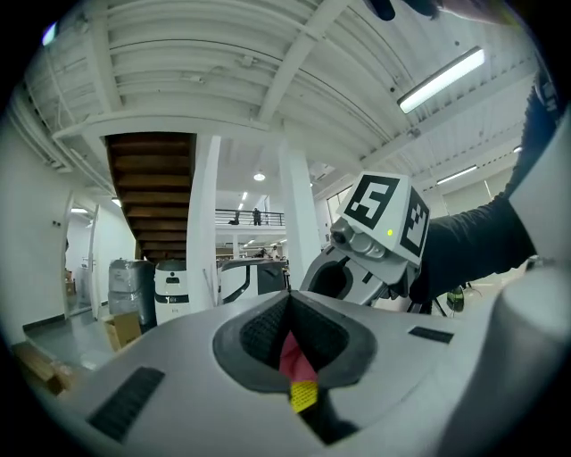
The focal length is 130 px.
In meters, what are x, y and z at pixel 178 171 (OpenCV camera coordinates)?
(-1.511, -0.727, 1.492)

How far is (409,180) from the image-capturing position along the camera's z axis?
0.086 metres

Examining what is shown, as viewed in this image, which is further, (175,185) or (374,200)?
(175,185)

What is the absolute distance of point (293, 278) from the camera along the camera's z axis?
120.2cm

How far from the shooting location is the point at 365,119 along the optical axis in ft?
4.525

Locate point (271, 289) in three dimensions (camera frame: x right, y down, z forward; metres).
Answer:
(-0.177, 0.699, 1.350)

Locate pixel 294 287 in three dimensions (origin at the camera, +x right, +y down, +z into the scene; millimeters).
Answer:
(61, 593, 1185)

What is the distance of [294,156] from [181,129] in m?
1.274

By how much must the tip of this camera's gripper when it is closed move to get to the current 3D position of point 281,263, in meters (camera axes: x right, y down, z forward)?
(-0.083, 0.380, 1.334)

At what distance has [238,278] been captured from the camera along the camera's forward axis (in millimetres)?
1264

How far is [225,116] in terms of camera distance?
107.0 cm

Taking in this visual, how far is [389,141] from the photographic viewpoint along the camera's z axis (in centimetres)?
170.2

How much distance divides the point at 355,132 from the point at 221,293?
2667mm

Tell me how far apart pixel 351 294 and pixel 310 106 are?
72.40 inches

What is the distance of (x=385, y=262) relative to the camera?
106mm

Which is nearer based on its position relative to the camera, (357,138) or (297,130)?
(297,130)

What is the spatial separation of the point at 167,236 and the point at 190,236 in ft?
5.722

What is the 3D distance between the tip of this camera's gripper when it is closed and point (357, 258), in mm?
73

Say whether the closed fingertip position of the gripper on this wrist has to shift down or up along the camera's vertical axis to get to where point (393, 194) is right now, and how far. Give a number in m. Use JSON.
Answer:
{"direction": "up", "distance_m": 0.079}

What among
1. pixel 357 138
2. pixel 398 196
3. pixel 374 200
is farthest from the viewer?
pixel 357 138

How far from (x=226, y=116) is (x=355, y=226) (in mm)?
1605

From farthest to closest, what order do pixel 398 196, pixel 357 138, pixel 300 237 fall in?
1. pixel 357 138
2. pixel 300 237
3. pixel 398 196

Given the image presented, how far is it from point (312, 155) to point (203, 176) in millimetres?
1416

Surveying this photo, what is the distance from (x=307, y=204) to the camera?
1253 millimetres

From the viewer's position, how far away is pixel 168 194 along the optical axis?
5.236 feet

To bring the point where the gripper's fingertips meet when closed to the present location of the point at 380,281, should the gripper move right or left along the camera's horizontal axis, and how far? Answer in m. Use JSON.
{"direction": "right", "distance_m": 0.076}

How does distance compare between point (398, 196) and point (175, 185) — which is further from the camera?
point (175, 185)
